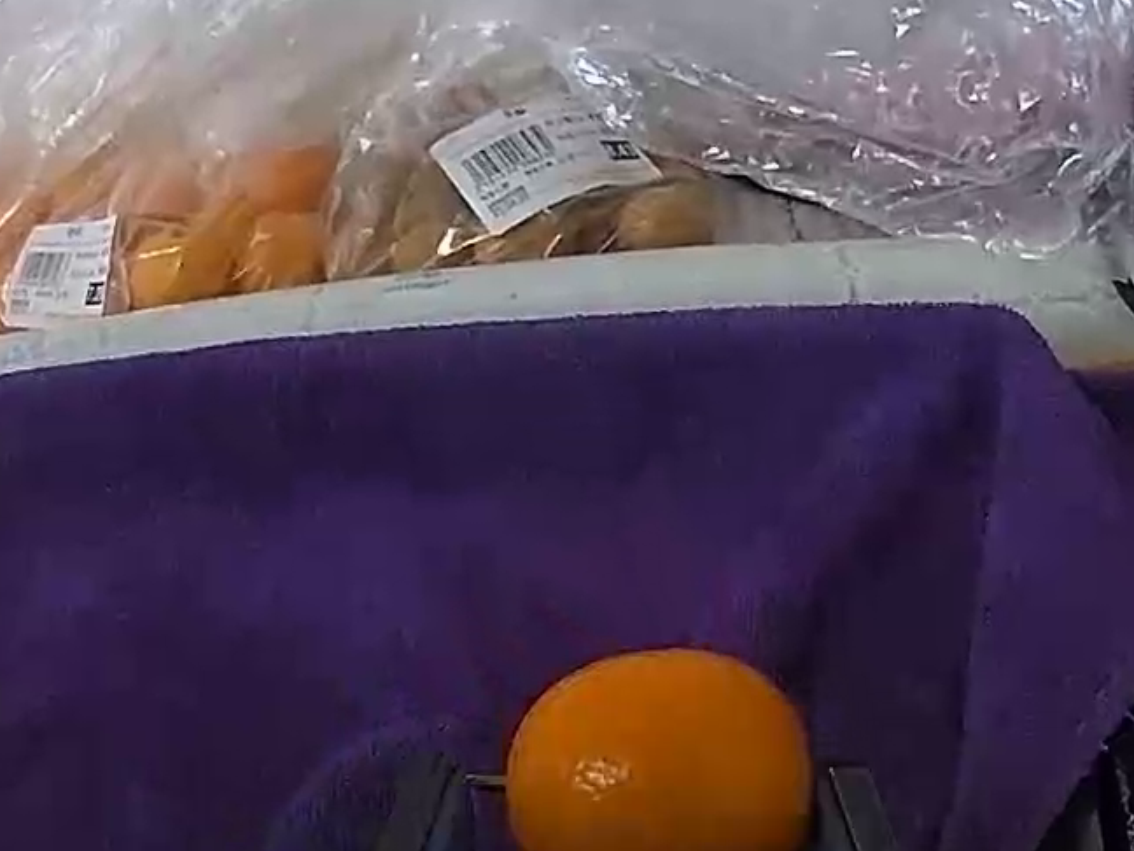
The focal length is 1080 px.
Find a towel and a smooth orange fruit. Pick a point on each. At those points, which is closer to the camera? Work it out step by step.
Towel: at (77, 661), depth ≈ 20.0 cm
Smooth orange fruit: at (662, 771), depth ≈ 10.2 cm
Comparison: 10.2 < 20.0
Closer: smooth orange fruit
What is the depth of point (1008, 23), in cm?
21.0
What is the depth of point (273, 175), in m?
0.301
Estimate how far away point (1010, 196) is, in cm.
21.1
